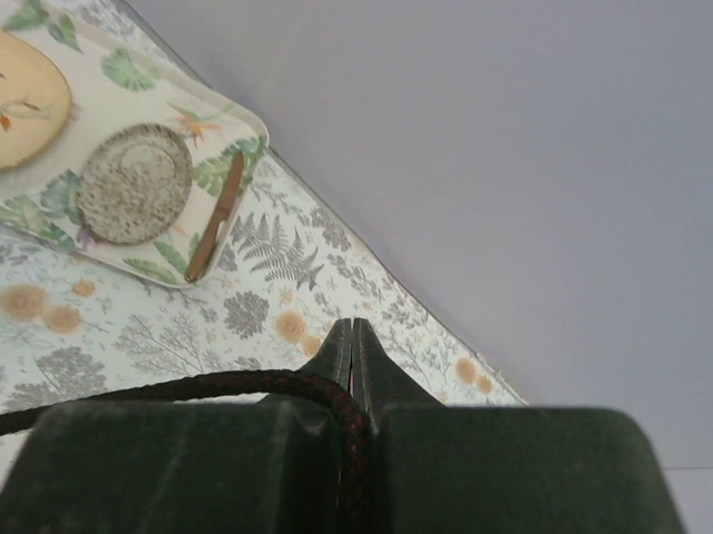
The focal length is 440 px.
Where along the depth axis is pixel x=481, y=285, counting from the camera?
approximately 630 mm
Which is closer to where the photo was taken from, pixel x=579, y=156 or pixel x=242, y=26?
pixel x=579, y=156
How far away does pixel x=281, y=451 sit from the point where this was shot?
approximately 35 mm
Tell me how far it is between pixel x=658, y=379 and pixel x=528, y=255.
approximately 238 mm
How far does the camera sit from pixel x=528, y=255?
approximately 558 mm
Tell me how far into the scene pixel x=658, y=379 sits, measured from the camera.
approximately 564 mm
Tell me the distance from the viewpoint to pixel x=469, y=333.
approximately 704 mm
